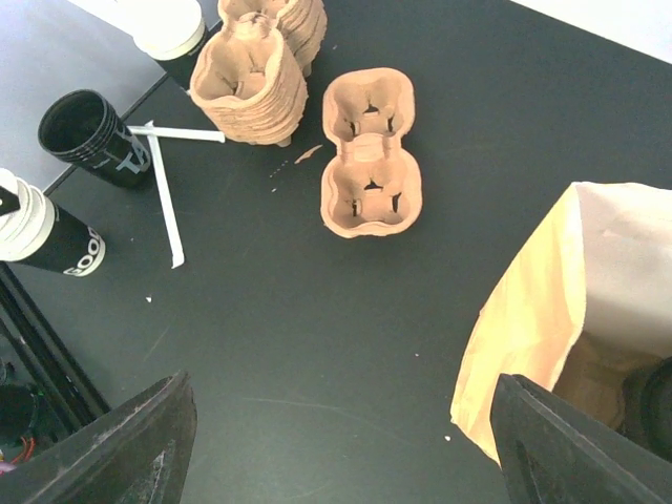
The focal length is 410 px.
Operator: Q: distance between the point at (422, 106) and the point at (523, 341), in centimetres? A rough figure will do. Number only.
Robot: 38
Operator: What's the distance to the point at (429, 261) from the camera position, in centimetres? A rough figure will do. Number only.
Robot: 44
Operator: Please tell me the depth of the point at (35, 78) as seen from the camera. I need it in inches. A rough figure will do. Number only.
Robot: 22
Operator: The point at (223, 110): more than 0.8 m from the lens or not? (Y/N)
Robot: N.
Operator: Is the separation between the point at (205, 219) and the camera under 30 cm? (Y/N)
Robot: N.
